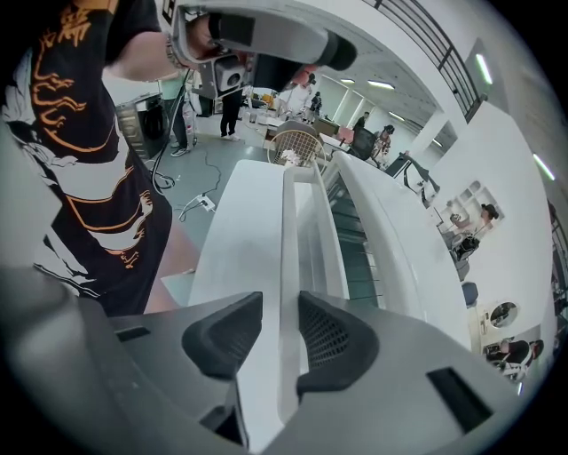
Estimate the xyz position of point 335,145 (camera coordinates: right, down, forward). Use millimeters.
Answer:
(918, -1407, 2038)

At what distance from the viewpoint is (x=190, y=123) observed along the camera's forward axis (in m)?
1.820

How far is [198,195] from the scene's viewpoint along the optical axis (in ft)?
4.073

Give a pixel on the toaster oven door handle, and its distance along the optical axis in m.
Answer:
[289, 222], 0.133 m

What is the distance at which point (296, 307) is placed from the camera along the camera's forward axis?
10.0 centimetres

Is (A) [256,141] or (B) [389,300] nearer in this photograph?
(B) [389,300]

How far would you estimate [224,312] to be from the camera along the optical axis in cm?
6.6

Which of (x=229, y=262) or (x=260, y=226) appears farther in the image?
(x=260, y=226)

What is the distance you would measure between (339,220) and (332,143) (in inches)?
91.99

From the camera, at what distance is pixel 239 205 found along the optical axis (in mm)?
432

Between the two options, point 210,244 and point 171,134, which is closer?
point 210,244

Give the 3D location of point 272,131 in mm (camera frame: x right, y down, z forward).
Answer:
(-164, -1513, 1868)

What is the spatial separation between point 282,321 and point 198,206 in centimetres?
138.1

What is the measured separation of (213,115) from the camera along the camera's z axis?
2.574 m

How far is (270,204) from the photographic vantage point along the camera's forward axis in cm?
46.8

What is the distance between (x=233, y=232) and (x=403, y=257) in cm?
37.7

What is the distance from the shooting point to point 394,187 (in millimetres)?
186

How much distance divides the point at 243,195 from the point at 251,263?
0.243 meters
